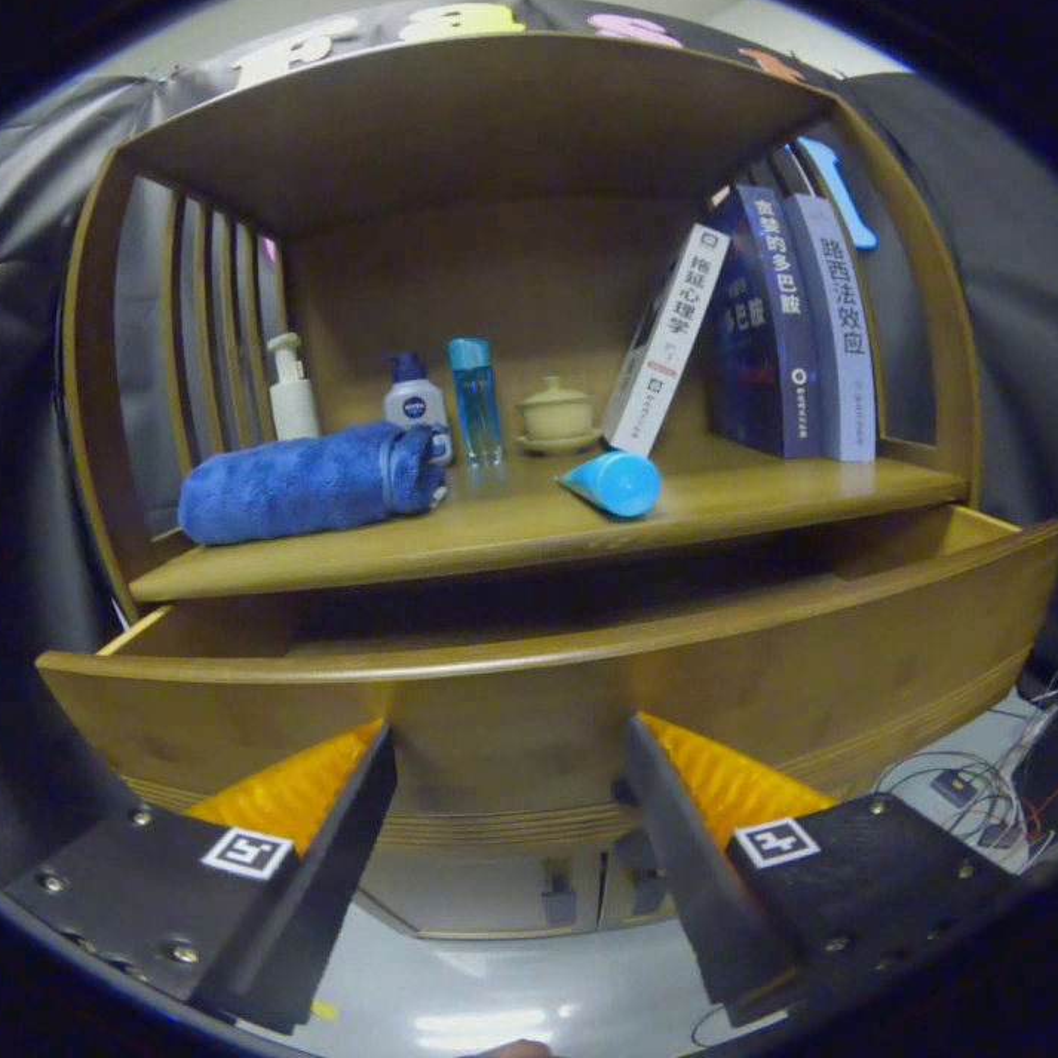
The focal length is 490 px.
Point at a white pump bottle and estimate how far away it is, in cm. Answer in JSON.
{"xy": [291, 388], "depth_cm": 42.2}
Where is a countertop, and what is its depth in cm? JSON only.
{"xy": [812, 502], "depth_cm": 21.7}
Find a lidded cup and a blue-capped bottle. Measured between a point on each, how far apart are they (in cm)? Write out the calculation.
Lidded cup: pixel (557, 417), depth ≈ 43.7 cm
Blue-capped bottle: pixel (416, 399), depth ≈ 46.0 cm
Difference across the image ≈ 14.1 cm
Depth difference = 46.0 - 43.7 = 2.3 cm
Distance = sqrt(difference across the image^2 + depth difference^2) = sqrt(14.1^2 + 2.3^2) = 14.3 cm
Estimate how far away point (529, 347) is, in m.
0.51
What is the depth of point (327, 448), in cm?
27.4
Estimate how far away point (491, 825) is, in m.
0.15
